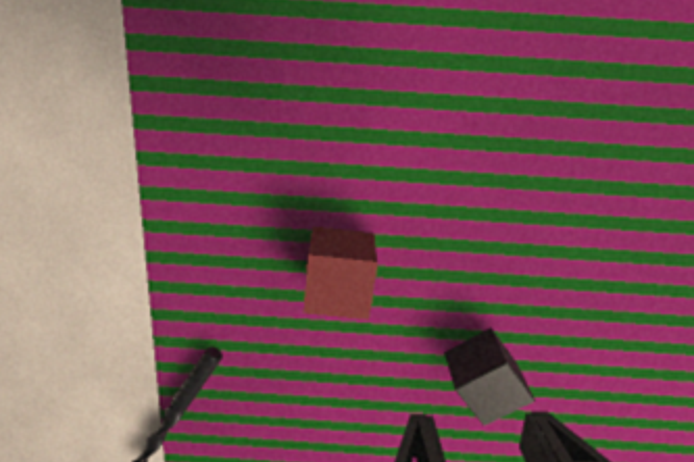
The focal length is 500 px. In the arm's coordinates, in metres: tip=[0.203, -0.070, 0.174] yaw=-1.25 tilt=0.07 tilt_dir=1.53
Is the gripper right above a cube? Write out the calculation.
Cube: at (340, 273)
Spot straight below the gripper: (421, 251)
Gap right in the picture ≈ -0.034 m
Gap up in the picture ≈ 0.004 m
Picture right, in the arm's axes = (cos(yaw), sin(yaw)) = (cos(-1.25), sin(-1.25)) = (0.315, -0.949)
Picture up, in the arm's axes = (-sin(yaw), cos(yaw)) = (0.949, 0.315)
Move = gap right × picture right + gap up × picture up = -0.034 × (0.315, -0.949) + 0.004 × (0.949, 0.315) = (-0.007, 0.034) m
New position = tip + move = (0.203, -0.070) + (-0.007, 0.034) = (0.196, -0.036) m
Distance to move = √((-0.007)² + 0.034²) = 0.035 m
Lined up (within 0.02 m)? 0.035 ≥ 0.02, so no
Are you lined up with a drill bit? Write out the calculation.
Drill bit: at (180, 402)
Spot straight below the gripper: (421, 251)
Gap right in the picture ≈ -0.108 m
Gap up in the picture ≈ -0.076 m
Picture right, in the arm's axes = (cos(yaw), sin(yaw)) = (cos(-1.25), sin(-1.25)) = (0.315, -0.949)
Picture up, in the arm's axes = (-sin(yaw), cos(yaw)) = (0.949, 0.315)
Move = gap right × picture right + gap up × picture up = -0.108 × (0.315, -0.949) + (-0.076) × (0.949, 0.315) = (-0.106, 0.079) m
New position = tip + move = (0.203, -0.070) + (-0.106, 0.079) = (0.097, 0.009) m
Distance to move = √((-0.106)² + 0.079²) = 0.132 m
Lined up (within 0.02 m)? 0.132 ≥ 0.02, so no
